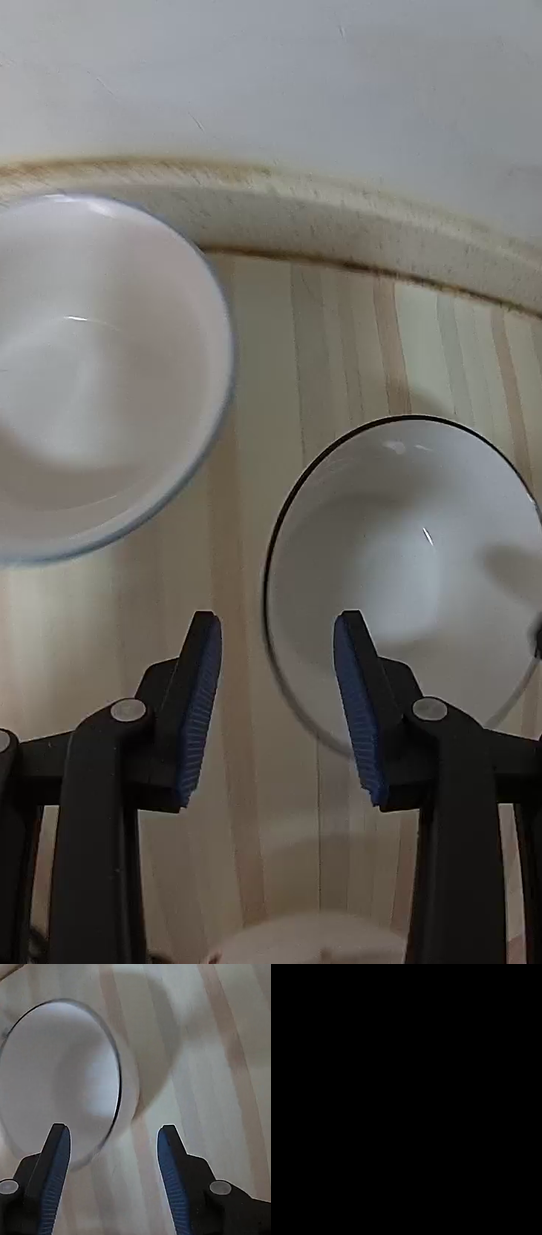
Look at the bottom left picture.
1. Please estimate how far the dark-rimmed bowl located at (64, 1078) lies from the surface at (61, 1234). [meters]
0.148 meters
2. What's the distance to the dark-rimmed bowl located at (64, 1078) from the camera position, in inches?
8.3 inches
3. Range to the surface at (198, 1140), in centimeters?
18.9 centimeters
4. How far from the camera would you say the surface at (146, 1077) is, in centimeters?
20.4 centimeters
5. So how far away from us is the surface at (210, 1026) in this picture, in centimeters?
18.2 centimeters
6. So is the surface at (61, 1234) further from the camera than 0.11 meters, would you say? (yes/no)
yes
